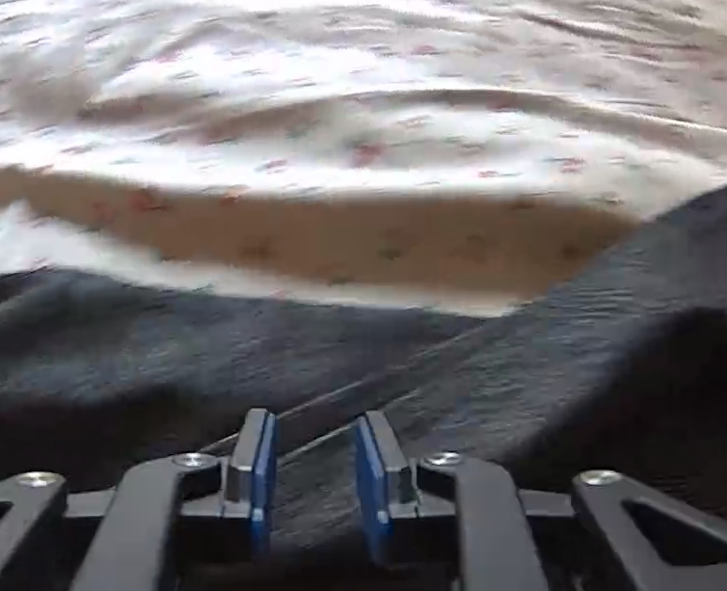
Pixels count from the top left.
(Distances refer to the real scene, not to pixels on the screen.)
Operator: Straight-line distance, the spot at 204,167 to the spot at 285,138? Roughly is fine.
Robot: Approximately 5 centimetres.
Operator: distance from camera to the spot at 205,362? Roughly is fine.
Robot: Somewhere near 24 centimetres.
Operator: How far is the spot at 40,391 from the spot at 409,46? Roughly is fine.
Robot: Roughly 32 centimetres.
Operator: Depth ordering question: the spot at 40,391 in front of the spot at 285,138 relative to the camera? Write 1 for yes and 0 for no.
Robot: 1
